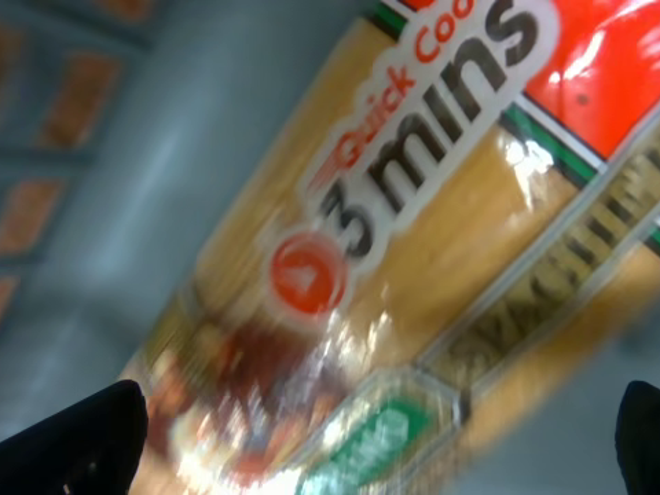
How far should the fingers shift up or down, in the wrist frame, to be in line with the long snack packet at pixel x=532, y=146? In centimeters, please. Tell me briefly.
About 5.3 cm up.
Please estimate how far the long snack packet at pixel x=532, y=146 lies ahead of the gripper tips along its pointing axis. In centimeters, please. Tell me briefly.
1.3 cm in the pointing direction.
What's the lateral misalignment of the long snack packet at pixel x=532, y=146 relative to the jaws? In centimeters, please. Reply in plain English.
For the long snack packet at pixel x=532, y=146: 3.0 cm to the right.
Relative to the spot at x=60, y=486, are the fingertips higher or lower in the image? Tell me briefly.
In the image, the fingertips appear higher than the spot at x=60, y=486.
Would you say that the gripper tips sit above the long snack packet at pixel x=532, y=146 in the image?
No.
